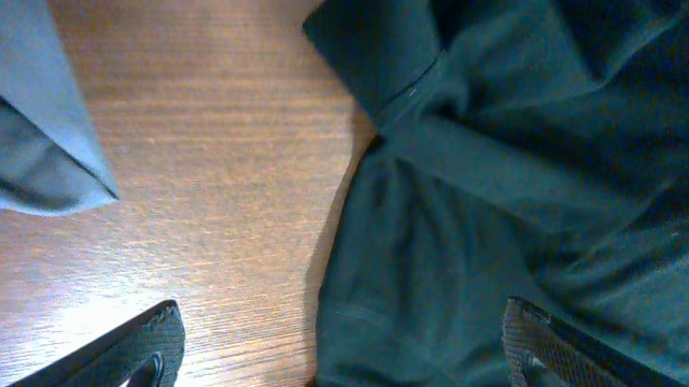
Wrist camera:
up-down alignment to the grey-blue cloth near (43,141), tool frame	3.3 cm up
sideways offset of the black fabric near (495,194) from fingertips	10.4 cm to the right
the grey-blue cloth offset left or right of the gripper	11.3 cm to the left
the grey-blue cloth depth estimate	13.0 cm
the black fabric along-axis offset from the gripper tips	14.6 cm
